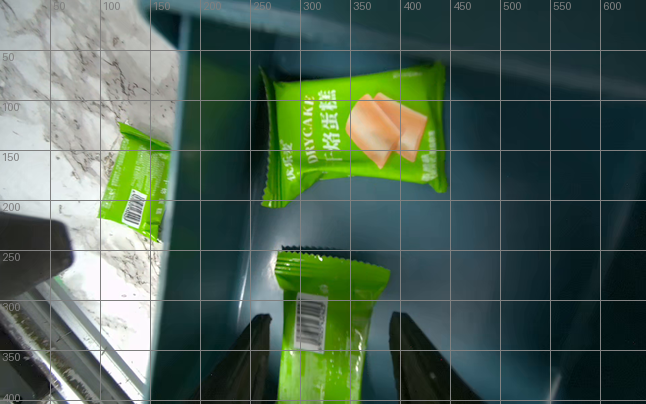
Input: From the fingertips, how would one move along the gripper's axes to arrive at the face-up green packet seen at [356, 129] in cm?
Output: right by 1.2 centimetres, up by 7.1 centimetres, forward by 3.2 centimetres
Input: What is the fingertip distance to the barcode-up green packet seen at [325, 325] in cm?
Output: 1.1 centimetres
